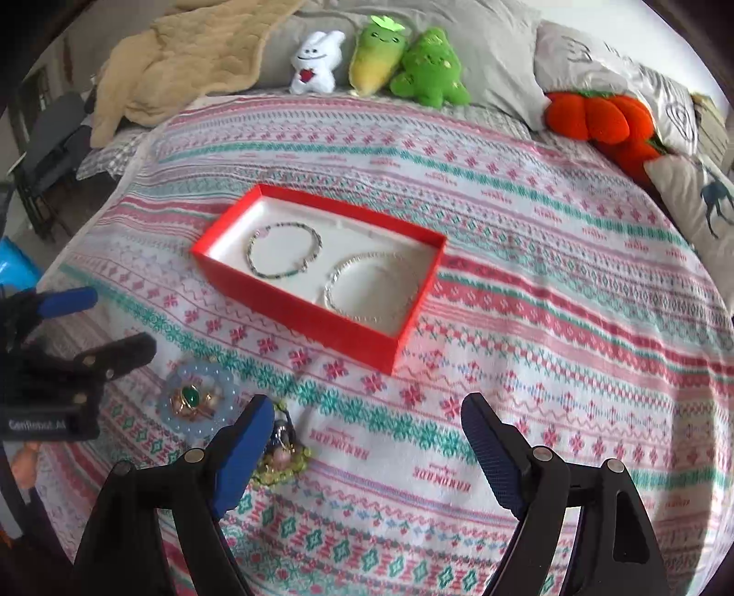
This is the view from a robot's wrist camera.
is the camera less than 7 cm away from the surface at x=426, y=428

No.

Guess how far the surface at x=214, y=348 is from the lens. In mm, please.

~204 mm.

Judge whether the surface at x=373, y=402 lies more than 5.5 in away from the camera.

Yes.

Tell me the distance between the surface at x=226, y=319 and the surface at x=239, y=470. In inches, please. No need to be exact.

~7 in.

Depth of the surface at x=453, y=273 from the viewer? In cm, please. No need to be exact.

~24 cm.

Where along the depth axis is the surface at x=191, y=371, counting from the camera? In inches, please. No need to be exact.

~8 in.

